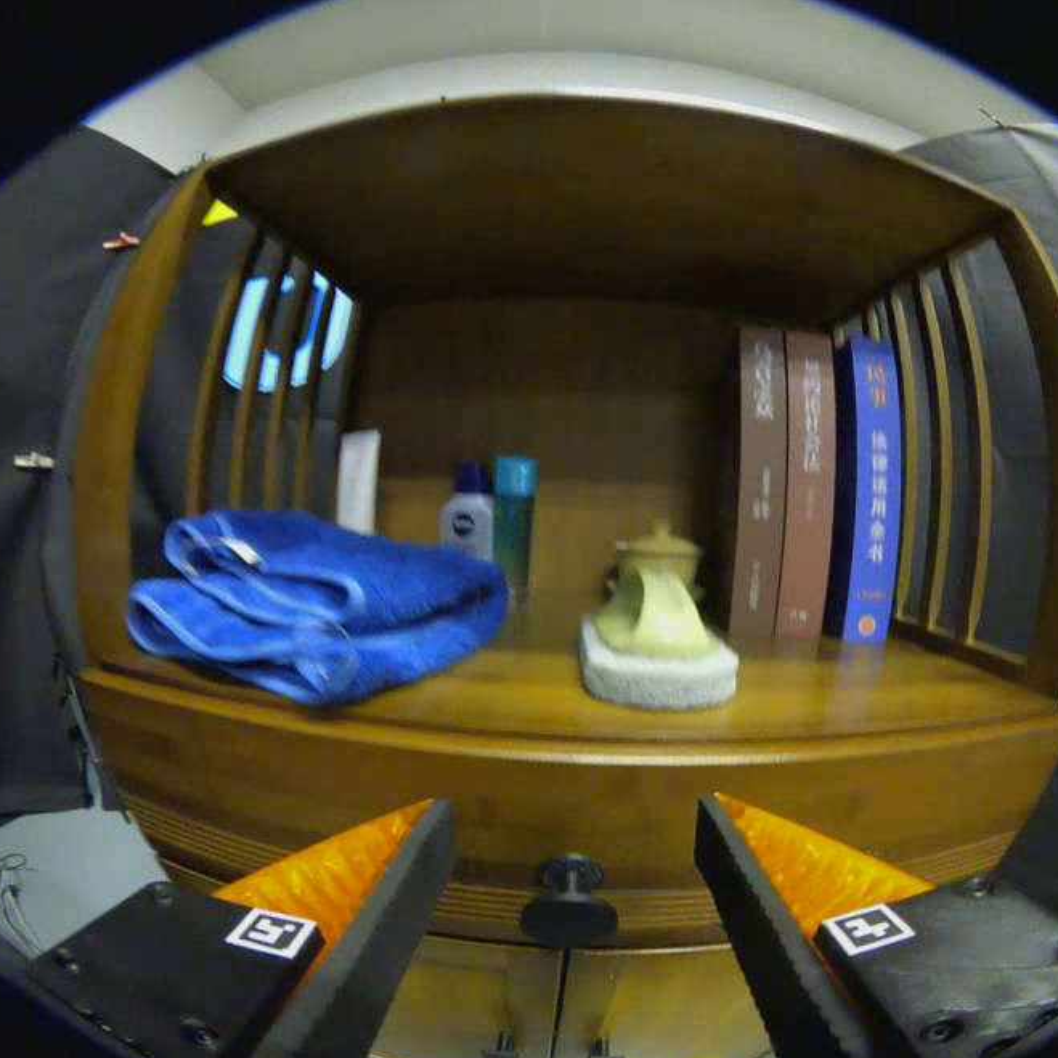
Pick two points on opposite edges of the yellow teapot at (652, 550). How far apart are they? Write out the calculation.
Actual span: about 7.2 cm
Edges: (619, 542), (698, 562)
Span in pixels = sqrt((698 - 619)^2 + (562 - 542)^2) = 81 px
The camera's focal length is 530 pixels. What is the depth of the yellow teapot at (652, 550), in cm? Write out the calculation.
Distance from the camera = focal length * actual span / span in pixels = 530 * 7.2 / 81 = 47.1 cm
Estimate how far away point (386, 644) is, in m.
0.228
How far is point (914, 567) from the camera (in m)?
0.386
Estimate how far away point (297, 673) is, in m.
0.200
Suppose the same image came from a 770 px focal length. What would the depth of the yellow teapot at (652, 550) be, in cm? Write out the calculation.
Distance from the camera = focal length * actual span / span in pixels = 770 * 7.2 / 81 = 68.4 cm
